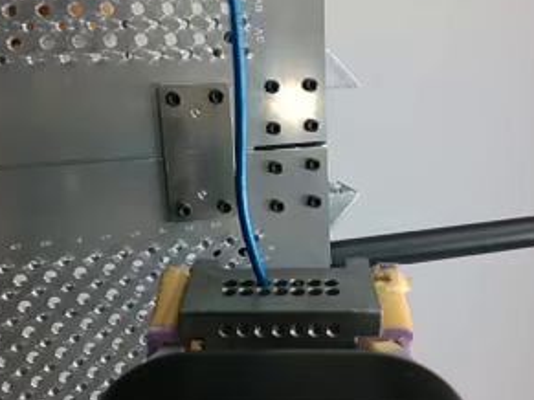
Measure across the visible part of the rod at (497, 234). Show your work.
Physical size: about 3.0 cm
Opposite edges: (496, 220), (500, 251)
Size in pixels = sqrt((500 - 496)^2 + (251 - 220)^2) = 31 px
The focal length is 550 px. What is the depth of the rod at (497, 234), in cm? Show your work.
Depth = focal length * physical size / size in pixels = 550 * 3.0 / 31 = 53.2 cm
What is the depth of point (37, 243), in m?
0.39
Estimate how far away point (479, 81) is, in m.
0.47
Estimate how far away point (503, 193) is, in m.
0.51
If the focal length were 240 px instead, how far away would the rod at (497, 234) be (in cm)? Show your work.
Depth = focal length * physical size / size in pixels = 240 * 3.0 / 31 = 23.2 cm
